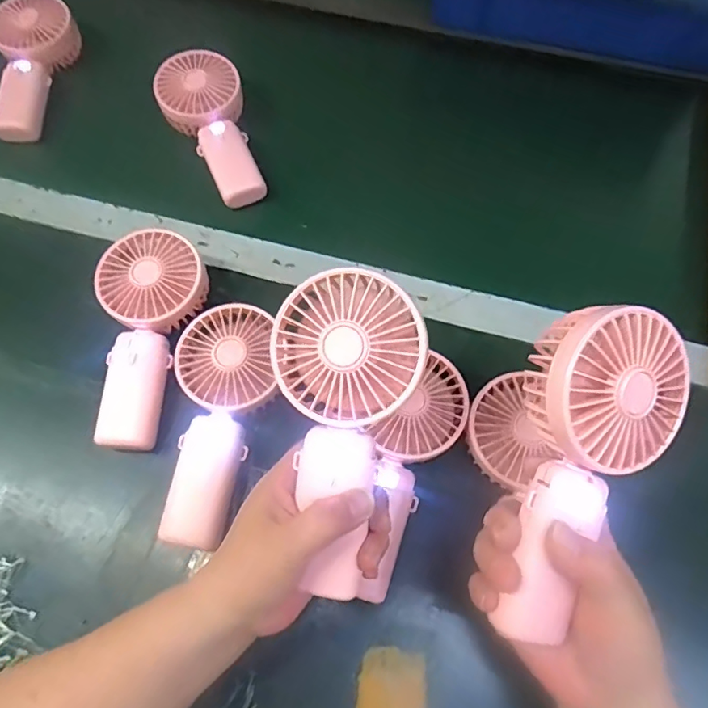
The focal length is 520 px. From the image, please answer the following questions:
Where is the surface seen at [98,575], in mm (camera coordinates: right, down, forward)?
(-188, 163, 381)

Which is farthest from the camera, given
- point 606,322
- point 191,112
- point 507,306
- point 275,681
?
point 191,112

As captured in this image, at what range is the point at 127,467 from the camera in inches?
16.14

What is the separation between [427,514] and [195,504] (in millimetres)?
173

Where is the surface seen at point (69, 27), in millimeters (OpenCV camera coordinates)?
(-317, -363, 576)

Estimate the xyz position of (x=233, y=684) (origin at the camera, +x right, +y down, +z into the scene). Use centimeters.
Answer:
(-8.2, 22.5, 35.2)

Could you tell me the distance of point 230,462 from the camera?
0.387 meters

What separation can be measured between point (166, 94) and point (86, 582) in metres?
0.458

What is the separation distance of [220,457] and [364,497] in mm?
149

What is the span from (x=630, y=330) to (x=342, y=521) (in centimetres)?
17.9

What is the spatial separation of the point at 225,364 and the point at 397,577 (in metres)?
0.206

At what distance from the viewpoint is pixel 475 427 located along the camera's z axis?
1.264ft

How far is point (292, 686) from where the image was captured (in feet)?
1.171

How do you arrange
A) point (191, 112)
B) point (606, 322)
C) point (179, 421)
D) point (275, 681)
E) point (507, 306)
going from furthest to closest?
point (191, 112) > point (507, 306) > point (179, 421) > point (275, 681) > point (606, 322)

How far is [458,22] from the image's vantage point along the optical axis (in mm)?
607

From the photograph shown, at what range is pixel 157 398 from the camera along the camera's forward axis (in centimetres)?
41.5

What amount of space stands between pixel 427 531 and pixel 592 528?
0.143m

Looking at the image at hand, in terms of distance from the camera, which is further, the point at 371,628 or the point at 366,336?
the point at 371,628

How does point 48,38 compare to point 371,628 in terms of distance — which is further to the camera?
point 48,38

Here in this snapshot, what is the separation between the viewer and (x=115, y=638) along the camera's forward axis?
0.286 metres

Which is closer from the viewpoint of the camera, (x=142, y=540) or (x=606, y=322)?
(x=606, y=322)

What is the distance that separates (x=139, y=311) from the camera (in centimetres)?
42.8

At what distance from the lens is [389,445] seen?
15.02 inches
